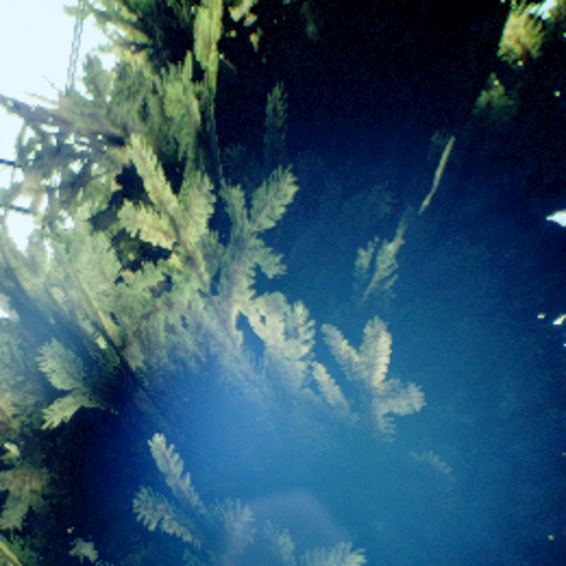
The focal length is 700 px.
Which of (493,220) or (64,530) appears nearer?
(64,530)

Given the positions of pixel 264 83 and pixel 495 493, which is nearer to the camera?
pixel 495 493

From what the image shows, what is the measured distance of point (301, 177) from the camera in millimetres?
1765

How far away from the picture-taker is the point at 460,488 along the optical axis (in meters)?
1.98

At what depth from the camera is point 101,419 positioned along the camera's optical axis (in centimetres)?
182

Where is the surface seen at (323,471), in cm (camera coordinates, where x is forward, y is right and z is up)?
(162, 8, -44)

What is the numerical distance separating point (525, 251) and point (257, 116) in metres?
1.22

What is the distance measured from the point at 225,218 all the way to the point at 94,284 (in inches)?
23.5

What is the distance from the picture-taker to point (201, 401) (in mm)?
1556

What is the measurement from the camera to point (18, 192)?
344cm

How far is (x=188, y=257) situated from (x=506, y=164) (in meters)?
0.89

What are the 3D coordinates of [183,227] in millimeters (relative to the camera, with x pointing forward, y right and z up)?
(1459, -214, 111)

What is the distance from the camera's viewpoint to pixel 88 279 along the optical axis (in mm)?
1765

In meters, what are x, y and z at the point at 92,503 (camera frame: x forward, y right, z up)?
(1.49, -0.43, -0.50)

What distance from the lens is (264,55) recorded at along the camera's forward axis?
9.75 ft

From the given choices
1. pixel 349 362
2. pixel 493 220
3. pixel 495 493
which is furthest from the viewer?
pixel 493 220

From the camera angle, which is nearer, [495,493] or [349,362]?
[349,362]

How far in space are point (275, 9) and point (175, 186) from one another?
35.7 inches

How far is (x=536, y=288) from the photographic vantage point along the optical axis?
2166 mm

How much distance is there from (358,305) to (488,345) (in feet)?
1.16

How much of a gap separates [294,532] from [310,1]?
2085 millimetres

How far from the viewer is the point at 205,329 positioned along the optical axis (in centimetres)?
155

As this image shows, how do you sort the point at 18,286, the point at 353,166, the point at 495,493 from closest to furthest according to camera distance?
the point at 18,286, the point at 495,493, the point at 353,166
